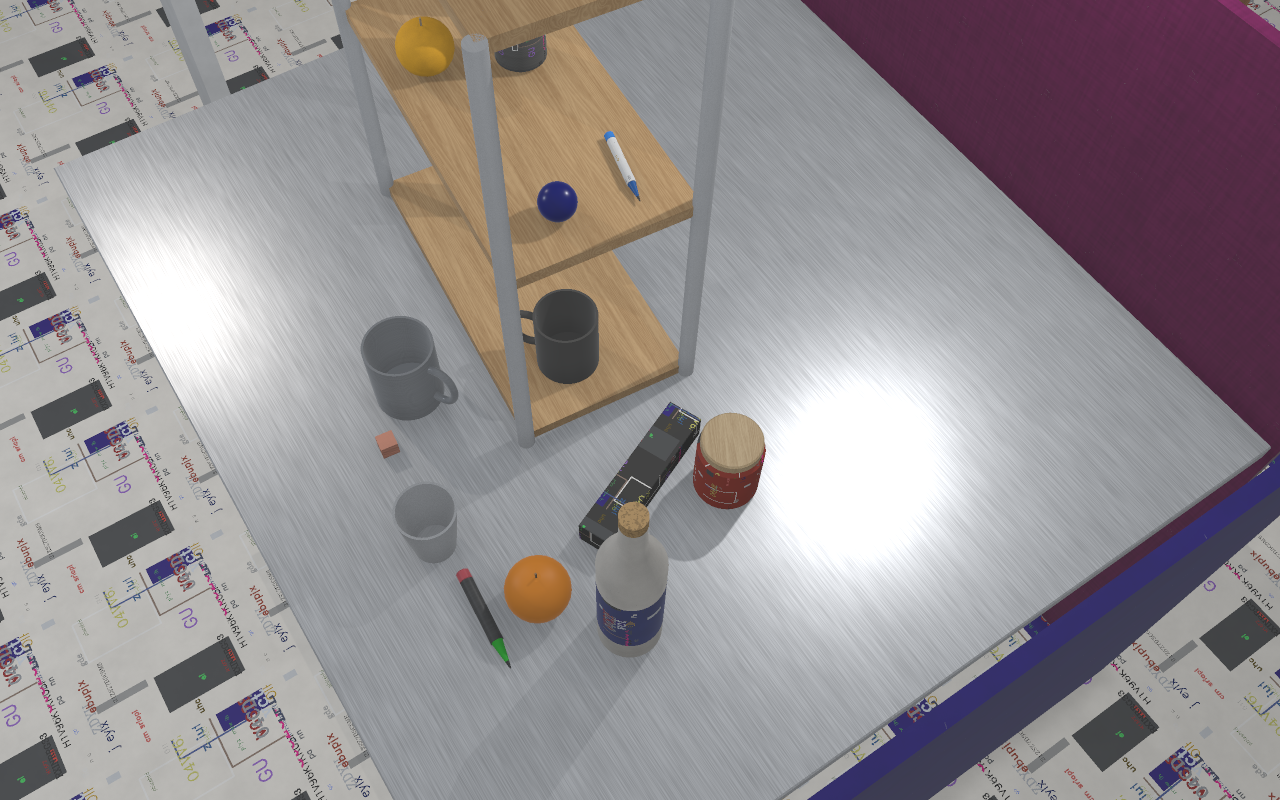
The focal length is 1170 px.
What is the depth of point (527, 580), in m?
1.313
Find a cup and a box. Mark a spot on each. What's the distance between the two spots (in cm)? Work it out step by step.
Cup: at (427, 519), depth ~ 140.5 cm
Box: at (642, 472), depth ~ 142.1 cm
Offset across the image ~ 26.5 cm
Depth offset = 142.1 - 140.5 = 1.6 cm
Total distance = sqrt(offset across the image**2 + depth offset**2) = sqrt(26.5**2 + 1.6**2) = 26.5 cm
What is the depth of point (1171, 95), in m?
1.372
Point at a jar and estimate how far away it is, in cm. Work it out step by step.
Pixel: (729, 460)
Edges: (722, 508), (736, 413)
Size in the image = sqrt((736 - 722)**2 + (508 - 413)**2) = 96 px
True size ~ 12.1 cm
Depth = focal length * true size / size in the image = 1170 * 12.1 / 96 = 147.5 cm
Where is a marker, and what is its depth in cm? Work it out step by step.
Pixel: (482, 613)
Edges: (461, 569), (510, 668)
Size in the image = sqrt((510 - 461)**2 + (668 - 569)**2) = 110 px
True size ~ 13.2 cm
Depth = focal length * true size / size in the image = 1170 * 13.2 / 110 = 140.4 cm
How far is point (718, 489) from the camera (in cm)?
139.3
